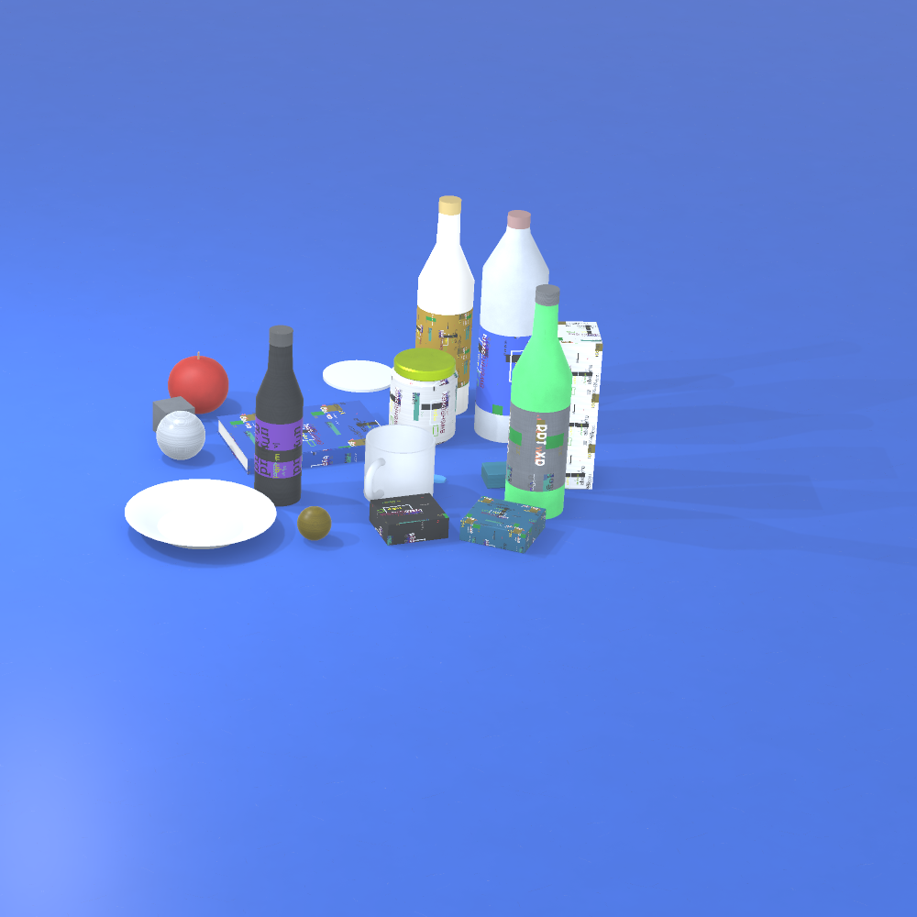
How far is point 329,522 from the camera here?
351.2 cm

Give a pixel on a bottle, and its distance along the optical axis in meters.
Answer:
(505, 322), 3.739 meters

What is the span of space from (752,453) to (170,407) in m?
0.782

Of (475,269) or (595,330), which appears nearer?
(595,330)

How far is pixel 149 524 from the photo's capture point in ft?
11.564

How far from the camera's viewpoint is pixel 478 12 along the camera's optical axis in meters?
5.645

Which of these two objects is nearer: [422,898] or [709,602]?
[422,898]

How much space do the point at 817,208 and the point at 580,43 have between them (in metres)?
0.944

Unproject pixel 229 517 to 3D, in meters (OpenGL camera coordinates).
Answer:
(-0.287, -0.074, -3.562)

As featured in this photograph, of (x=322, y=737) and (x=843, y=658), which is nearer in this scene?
(x=322, y=737)

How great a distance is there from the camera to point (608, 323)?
13.815 ft

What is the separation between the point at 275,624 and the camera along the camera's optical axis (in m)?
3.324

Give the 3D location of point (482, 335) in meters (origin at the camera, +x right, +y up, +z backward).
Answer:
(0.032, 0.164, -3.772)

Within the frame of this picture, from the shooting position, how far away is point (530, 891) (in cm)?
284.8

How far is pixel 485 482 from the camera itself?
3.688m

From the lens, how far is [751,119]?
5.113 m

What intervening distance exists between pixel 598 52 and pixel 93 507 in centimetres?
216.6

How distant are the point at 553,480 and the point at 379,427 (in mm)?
240

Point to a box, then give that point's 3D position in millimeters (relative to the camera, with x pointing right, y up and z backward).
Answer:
(409,519), at (-61, -76, -3524)
